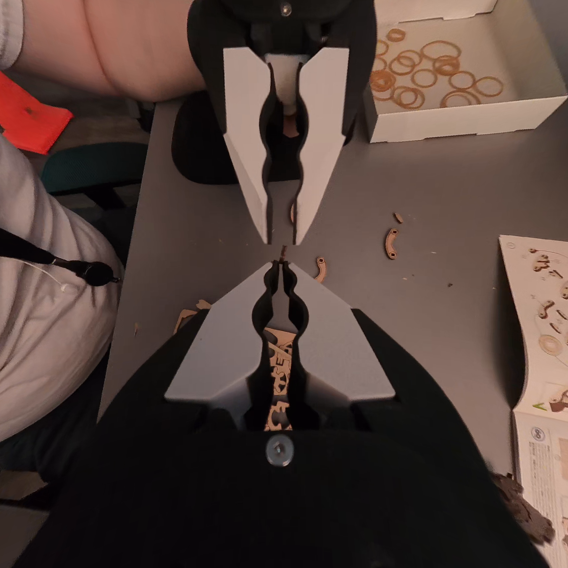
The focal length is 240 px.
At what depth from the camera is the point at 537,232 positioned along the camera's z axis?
0.218m

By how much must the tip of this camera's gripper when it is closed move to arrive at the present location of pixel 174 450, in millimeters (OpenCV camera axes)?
(-21, 48, -103)

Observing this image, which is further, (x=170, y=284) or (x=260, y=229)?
(x=170, y=284)

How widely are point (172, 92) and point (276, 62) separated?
0.208 metres

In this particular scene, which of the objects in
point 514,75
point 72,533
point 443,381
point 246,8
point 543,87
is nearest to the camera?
point 72,533

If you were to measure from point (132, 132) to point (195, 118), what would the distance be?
4.582 feet

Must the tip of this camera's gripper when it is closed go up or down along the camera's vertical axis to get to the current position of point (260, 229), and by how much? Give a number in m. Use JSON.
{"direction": "up", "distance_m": 0.020}

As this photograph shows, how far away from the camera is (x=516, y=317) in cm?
20.1

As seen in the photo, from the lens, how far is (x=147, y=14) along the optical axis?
22.9cm

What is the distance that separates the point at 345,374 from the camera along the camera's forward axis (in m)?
0.070

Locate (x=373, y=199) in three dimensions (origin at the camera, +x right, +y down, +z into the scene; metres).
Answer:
(0.091, -0.086, 0.242)

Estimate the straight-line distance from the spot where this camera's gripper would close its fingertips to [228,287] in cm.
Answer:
9.4

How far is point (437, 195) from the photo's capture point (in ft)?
0.778

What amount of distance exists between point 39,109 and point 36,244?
5.254 ft

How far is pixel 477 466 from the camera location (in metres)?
0.051

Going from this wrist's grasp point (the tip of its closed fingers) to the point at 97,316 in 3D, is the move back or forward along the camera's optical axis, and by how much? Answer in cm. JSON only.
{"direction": "forward", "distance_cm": 16.2}

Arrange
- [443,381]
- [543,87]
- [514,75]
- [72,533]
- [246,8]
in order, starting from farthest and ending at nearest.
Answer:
[514,75], [543,87], [443,381], [246,8], [72,533]

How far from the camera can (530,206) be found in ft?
0.740

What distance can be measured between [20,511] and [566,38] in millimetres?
846

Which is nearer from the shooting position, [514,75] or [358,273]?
[358,273]

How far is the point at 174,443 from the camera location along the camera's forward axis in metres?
0.051

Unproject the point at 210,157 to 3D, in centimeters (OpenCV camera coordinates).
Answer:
(-7.8, -13.3, 25.2)

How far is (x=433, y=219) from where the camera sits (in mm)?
231

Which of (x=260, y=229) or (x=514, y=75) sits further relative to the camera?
(x=514, y=75)

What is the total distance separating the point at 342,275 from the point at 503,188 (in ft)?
0.593

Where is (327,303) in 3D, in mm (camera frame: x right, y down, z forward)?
(18, 8, 99)

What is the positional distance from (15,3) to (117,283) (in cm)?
28.4
